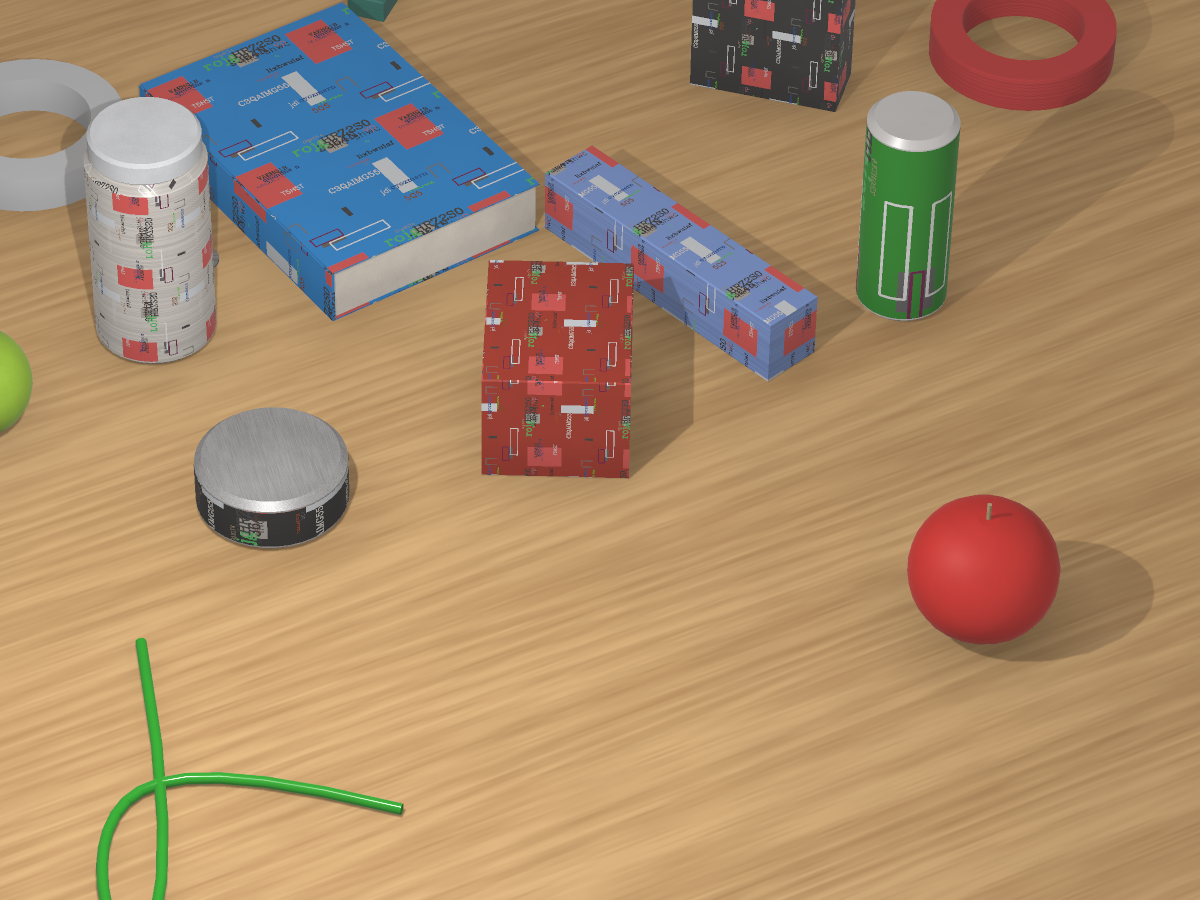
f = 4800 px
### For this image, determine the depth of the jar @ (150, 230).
Roughly 2.67 metres

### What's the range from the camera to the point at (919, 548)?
Roughly 2.56 metres

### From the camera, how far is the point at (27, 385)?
Roughly 2.68 metres

